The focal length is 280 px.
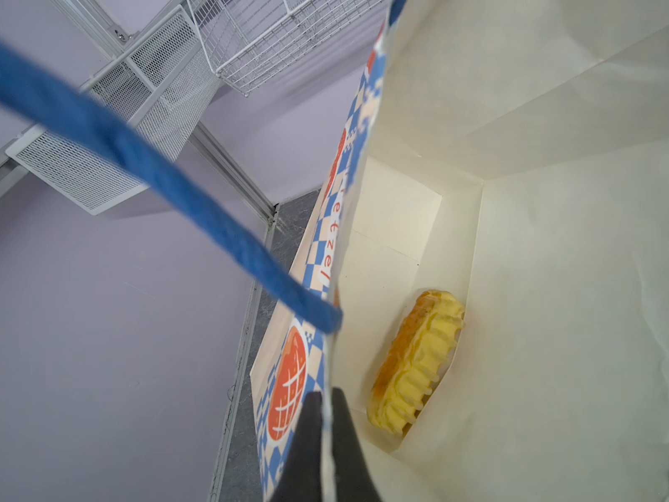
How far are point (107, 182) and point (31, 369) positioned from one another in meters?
0.21

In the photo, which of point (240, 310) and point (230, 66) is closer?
point (230, 66)

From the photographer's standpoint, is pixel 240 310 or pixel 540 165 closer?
pixel 540 165

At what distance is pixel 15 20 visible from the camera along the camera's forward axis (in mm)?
343

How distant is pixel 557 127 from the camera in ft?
0.61

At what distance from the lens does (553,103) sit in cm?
16.7

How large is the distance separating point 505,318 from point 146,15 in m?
0.63

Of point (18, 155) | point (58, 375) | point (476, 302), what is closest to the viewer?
point (476, 302)

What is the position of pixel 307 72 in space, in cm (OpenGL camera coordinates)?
(-5.0, 30.2, -50.5)

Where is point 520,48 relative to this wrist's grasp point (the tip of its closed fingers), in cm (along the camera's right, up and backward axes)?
(9.8, 14.3, -4.9)

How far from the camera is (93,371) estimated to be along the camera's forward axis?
349 mm

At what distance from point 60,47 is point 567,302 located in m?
0.67

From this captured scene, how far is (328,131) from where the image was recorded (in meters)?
0.58

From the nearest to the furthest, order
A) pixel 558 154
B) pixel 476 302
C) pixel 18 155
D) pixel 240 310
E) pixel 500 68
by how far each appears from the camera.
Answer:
pixel 500 68, pixel 558 154, pixel 476 302, pixel 18 155, pixel 240 310

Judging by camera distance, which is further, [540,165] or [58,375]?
[58,375]

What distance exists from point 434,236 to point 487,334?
11.9cm

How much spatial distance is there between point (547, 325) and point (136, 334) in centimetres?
49.3

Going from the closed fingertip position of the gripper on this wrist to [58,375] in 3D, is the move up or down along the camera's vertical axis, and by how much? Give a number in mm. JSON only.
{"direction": "down", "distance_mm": 89}

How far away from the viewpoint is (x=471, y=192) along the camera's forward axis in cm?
30.2

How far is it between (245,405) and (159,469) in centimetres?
13.5

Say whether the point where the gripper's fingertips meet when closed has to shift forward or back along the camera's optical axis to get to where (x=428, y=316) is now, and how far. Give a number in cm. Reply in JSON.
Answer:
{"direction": "forward", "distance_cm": 16.5}

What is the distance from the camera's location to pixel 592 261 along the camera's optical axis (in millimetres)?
207

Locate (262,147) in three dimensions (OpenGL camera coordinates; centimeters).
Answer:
(-16.1, 21.5, -61.7)

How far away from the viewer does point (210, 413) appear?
18.78 inches

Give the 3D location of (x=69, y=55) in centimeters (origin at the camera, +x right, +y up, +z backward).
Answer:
(-39.4, 27.1, -39.2)

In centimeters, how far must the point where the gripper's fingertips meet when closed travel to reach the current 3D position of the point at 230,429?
44.2

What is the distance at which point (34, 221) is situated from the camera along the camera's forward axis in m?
0.32
